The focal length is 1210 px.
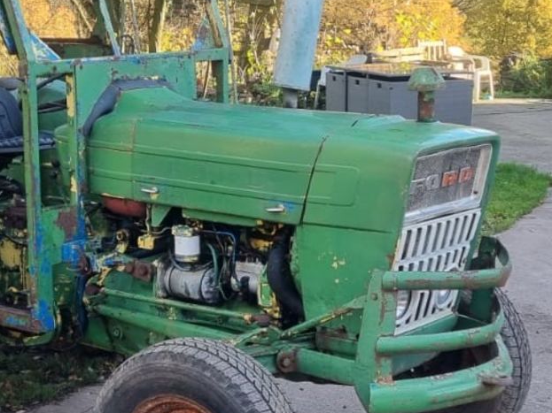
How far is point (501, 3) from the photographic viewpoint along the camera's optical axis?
21598mm

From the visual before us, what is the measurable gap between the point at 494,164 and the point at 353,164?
76 centimetres

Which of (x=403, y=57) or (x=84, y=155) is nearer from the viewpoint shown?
(x=84, y=155)

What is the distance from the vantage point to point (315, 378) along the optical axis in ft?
13.6

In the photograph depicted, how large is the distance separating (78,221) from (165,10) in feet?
29.1

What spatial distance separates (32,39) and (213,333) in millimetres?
1275

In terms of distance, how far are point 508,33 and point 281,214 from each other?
1841cm

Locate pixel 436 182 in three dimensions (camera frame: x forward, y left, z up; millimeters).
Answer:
(4121, -539, 80)

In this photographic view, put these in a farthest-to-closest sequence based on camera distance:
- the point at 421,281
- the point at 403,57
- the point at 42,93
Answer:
the point at 403,57 → the point at 42,93 → the point at 421,281

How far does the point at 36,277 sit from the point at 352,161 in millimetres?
1345

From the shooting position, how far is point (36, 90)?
14.4 ft

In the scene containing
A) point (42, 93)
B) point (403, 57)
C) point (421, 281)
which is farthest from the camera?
point (403, 57)

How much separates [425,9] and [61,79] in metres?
18.0

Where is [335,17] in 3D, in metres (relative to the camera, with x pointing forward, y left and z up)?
(21.42, -1.03, 3.33)

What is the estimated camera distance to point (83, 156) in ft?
14.7

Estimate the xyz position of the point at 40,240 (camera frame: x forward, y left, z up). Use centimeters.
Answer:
(450, 89, -13)

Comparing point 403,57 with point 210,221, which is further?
point 403,57

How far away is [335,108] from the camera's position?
1205cm

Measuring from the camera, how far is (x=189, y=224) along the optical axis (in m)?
4.40

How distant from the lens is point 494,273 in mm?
4107

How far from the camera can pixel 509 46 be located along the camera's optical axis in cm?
2192

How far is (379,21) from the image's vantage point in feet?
70.5

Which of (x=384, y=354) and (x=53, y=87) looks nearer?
(x=384, y=354)
